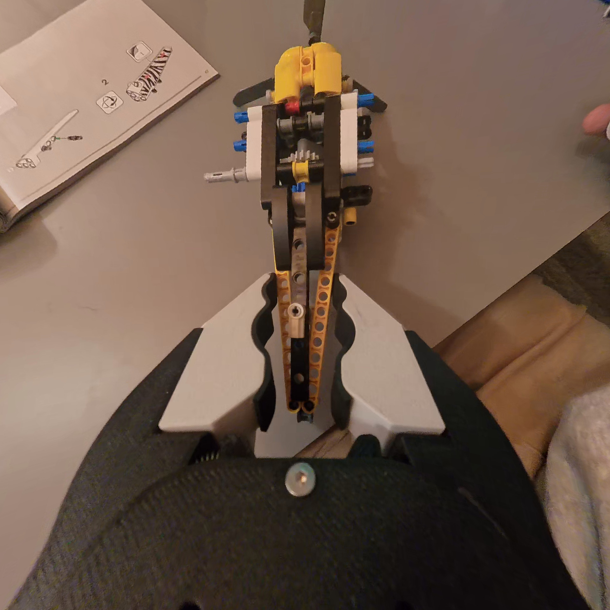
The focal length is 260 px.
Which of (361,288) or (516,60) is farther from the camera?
(516,60)

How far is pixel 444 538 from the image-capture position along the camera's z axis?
1.69 inches

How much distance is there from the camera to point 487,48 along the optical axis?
0.707ft

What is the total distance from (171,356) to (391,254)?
0.15 meters

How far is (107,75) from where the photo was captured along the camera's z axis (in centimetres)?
20.0

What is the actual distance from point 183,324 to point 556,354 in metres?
0.32

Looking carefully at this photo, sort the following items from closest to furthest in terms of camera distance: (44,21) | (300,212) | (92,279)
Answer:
(300,212)
(92,279)
(44,21)

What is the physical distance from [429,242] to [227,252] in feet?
0.48

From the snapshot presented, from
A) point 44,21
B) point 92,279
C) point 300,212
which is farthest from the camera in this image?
point 44,21

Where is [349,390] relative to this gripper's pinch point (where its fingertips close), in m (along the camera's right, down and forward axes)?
(0.013, 0.039, -0.080)

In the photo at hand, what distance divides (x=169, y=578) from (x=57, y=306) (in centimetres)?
20.0

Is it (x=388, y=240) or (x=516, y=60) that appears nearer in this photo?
(x=388, y=240)

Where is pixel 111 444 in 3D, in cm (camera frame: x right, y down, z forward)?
(-4.5, 3.2, 5.9)

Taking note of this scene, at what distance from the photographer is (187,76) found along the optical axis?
20.2 cm

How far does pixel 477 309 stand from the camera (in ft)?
0.58

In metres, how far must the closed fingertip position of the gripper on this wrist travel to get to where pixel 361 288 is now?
0.05

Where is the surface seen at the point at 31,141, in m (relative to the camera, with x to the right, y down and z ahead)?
(-0.200, -0.119, 0.187)

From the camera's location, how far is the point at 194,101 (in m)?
0.20

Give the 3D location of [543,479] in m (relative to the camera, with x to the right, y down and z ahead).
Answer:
(0.169, 0.124, 0.181)

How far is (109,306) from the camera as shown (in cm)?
17.2

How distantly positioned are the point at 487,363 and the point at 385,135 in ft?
0.71

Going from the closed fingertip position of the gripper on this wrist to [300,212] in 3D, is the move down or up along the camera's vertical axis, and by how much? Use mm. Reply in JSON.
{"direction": "up", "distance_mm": 33}

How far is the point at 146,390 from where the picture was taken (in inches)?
2.83

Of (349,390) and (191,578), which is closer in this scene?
(191,578)

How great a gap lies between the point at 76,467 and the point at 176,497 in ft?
0.55

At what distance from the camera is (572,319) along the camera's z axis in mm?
243

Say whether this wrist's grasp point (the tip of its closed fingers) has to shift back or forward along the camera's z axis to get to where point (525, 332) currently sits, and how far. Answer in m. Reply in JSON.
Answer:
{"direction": "forward", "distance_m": 0.084}
